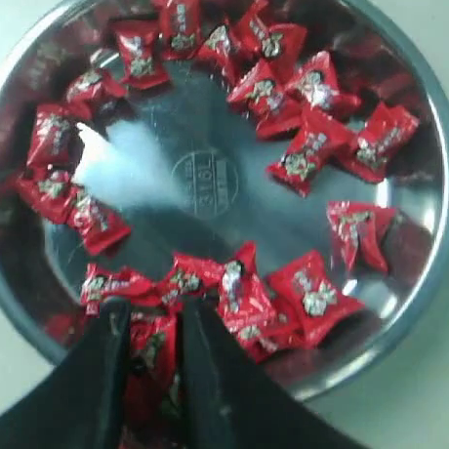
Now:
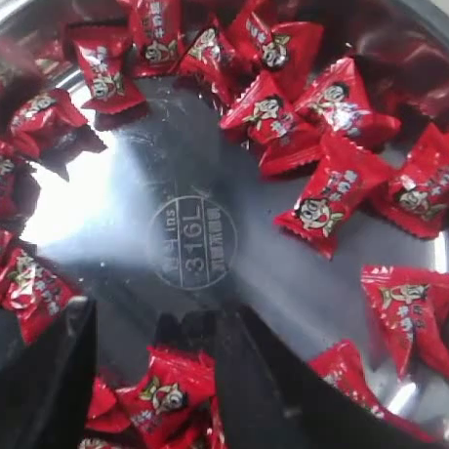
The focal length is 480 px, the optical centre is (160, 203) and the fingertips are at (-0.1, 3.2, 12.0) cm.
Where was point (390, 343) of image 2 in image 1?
[344, 250]
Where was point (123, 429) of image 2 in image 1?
[156, 305]
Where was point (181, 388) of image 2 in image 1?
[198, 276]
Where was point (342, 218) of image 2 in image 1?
[314, 168]
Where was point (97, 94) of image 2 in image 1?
[133, 73]
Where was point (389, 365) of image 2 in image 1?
[343, 266]
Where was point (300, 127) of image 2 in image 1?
[287, 102]
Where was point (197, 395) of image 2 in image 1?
[209, 281]
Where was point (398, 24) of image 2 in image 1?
[363, 29]
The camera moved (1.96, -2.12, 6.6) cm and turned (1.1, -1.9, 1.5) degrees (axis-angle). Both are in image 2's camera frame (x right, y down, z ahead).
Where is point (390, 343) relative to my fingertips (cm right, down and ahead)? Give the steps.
Same point in image 1: (344, 250)
Lens distortion: small
Corrected for the turn = (344, 250) rotated by (-1.1, 1.9, -1.5) degrees = (364, 255)
Parallax in y = 255 - 343 = -88 px
Pixels from centre = 255 - 203 = 52 px
Depth = (focal length × move down - pixels from centre × move ahead) / parallax = (480 × (-2.12) - 52 × 6.6) / (-88) = (-1017.6 - 343.2) / (-88) = -1360.8 / (-88) = 15.5 cm
Right of the camera ≈ 7.3 cm
Down from the camera ≈ 4.4 cm
From the fingertips = (right, down, depth) - fingertips = (7.3, 4.4, 15.5) - (-0.1, 3.2, 12.0) = (7.4, 1.2, 3.5) cm
Between the fingers? no
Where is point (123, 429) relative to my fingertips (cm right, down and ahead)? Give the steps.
Same point in image 1: (156, 305)
Lens distortion: small
Corrected for the turn = (156, 305) rotated by (-1.1, 1.9, -1.5) degrees = (175, 315)
Parallax in y = 315 - 429 = -114 px
Pixels from centre = 315 - 203 = 112 px
Depth = (focal length × move down - pixels from centre × move ahead) / parallax = (480 × (-2.12) - 112 × 6.6) / (-114) = (-1017.6 - 739.2) / (-114) = -1756.8 / (-114) = 15.4 cm
Right of the camera = (x - centre x) × depth / focal length = (123 - 160) × 15.4 / 480 = -1.2 cm
Down from the camera = (y - centre y) × depth / focal length = (429 - 203) × 15.4 / 480 = 7.3 cm
From the fingertips = (right, down, depth) - fingertips = (-1.2, 7.3, 15.4) - (-0.1, 3.2, 12.0) = (-1.1, 4.1, 3.4) cm
Between the fingers? no
